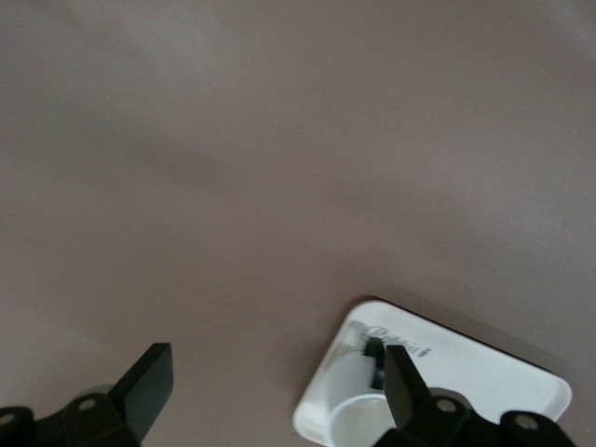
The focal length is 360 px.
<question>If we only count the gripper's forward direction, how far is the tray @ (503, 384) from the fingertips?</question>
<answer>around 11.0 inches</answer>
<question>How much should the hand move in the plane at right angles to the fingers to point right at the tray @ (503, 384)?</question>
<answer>right by 10.6 inches, down by 6.4 inches</answer>
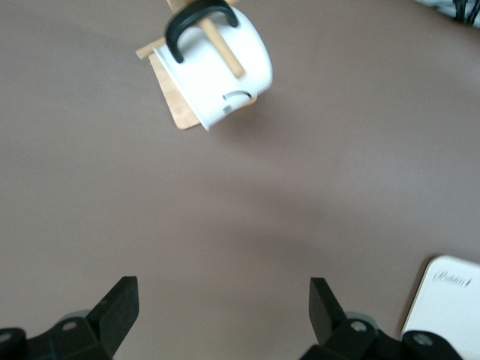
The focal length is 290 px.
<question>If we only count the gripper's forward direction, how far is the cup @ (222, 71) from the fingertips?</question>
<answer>around 4.3 inches</answer>
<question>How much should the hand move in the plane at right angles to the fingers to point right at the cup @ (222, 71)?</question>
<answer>left by 0.3 inches, up by 6.0 inches</answer>
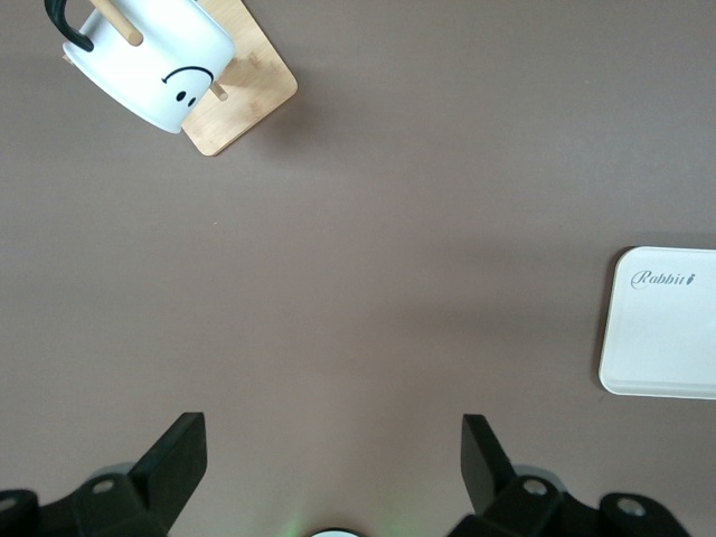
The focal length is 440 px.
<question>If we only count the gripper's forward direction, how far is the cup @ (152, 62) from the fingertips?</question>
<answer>around 6.2 inches</answer>
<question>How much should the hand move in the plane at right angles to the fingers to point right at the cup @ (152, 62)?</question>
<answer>left by 5.4 inches, up by 7.8 inches</answer>
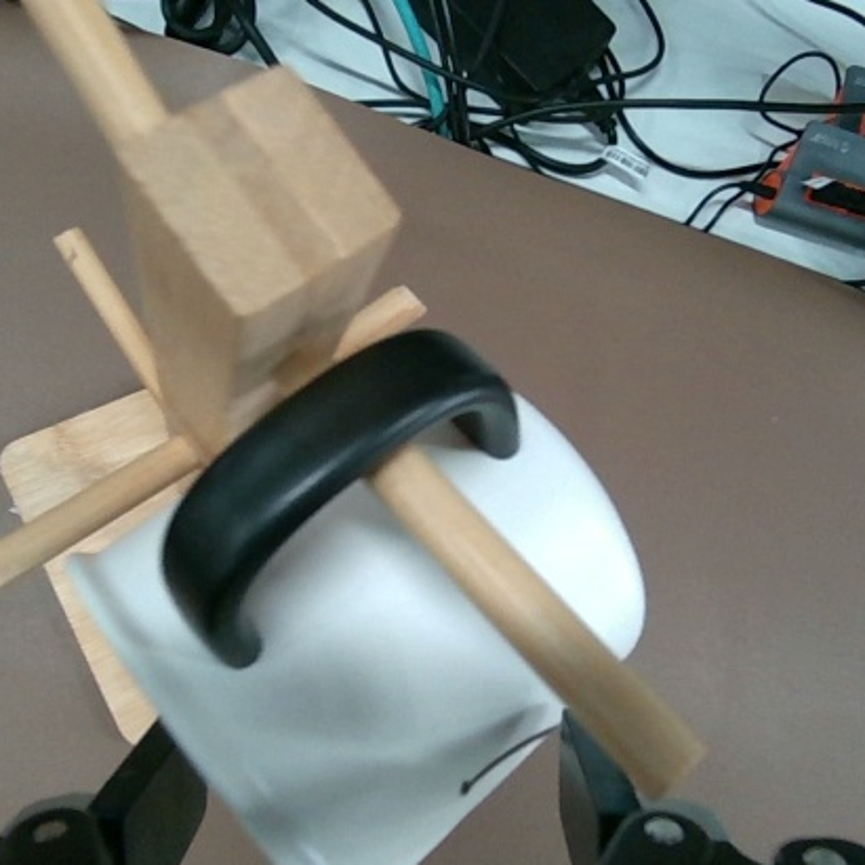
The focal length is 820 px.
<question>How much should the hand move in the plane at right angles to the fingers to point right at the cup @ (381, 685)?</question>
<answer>right by 0.1 inches, up by 1.1 inches</answer>
